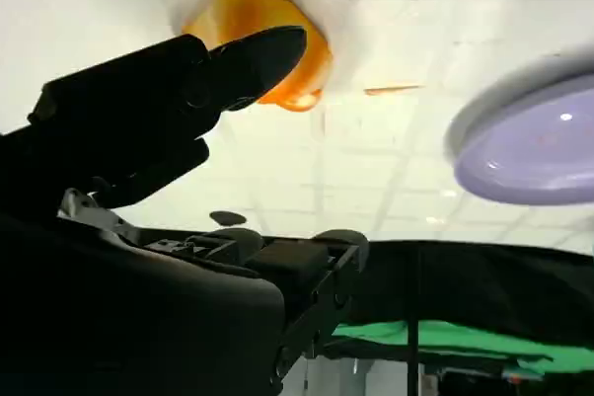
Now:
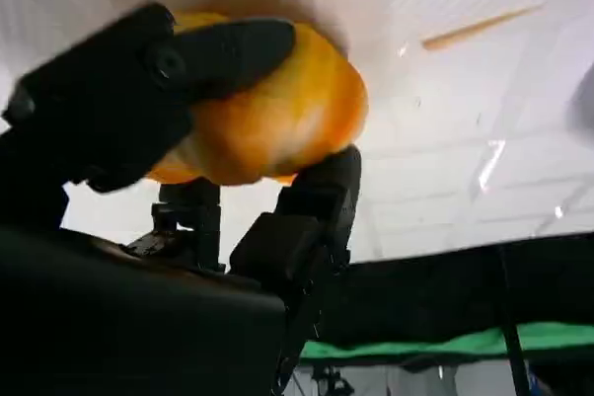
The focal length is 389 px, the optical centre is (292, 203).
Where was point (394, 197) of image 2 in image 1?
[338, 183]
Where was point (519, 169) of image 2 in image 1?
[420, 179]
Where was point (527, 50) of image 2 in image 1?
[419, 106]
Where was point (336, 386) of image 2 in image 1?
hidden
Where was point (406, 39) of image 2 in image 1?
[356, 86]
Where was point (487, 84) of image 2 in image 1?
[399, 119]
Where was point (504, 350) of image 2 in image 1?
[405, 343]
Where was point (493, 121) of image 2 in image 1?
[403, 143]
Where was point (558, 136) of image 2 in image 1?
[441, 161]
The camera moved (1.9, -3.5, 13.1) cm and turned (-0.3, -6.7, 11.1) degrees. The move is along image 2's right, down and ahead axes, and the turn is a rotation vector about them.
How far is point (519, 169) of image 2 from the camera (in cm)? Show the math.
Same point in image 1: (420, 179)
Lens distortion: small
With the camera's turn undone = (420, 179) rotated by (0.3, 6.7, -11.1) degrees = (465, 146)
Parallax in x = 465 - 519 = -54 px
Pixels from centre = 465 - 292 = 173 px
Depth = (focal length * move right - pixels from centre * move ahead) / parallax = (389 * 1.9 - 173 * 13.1) / (-54) = (739.1 - 2266.3) / (-54) = -1527.2 / (-54) = 28.3 cm
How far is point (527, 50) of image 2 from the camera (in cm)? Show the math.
Same point in image 1: (419, 106)
Lens distortion: small
With the camera's turn undone = (419, 106) rotated by (0.3, 6.7, -11.1) degrees = (449, 71)
Parallax in x = 449 - 527 = -78 px
Pixels from centre = 449 - 292 = 157 px
Depth = (focal length * move right - pixels from centre * move ahead) / parallax = (389 * 1.9 - 157 * 13.1) / (-78) = (739.1 - 2056.7) / (-78) = -1317.6 / (-78) = 16.9 cm
